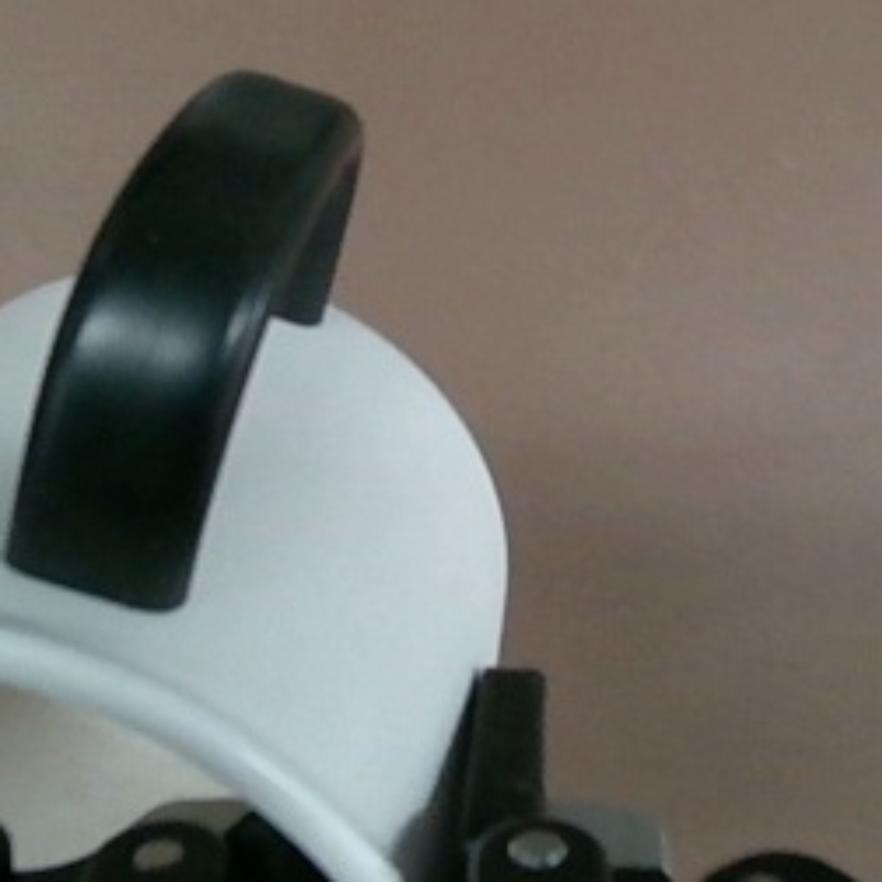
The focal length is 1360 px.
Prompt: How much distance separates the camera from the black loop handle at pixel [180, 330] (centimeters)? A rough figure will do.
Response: 11

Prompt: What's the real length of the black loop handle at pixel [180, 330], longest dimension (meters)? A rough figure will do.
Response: 0.05

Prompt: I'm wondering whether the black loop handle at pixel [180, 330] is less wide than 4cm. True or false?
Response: true

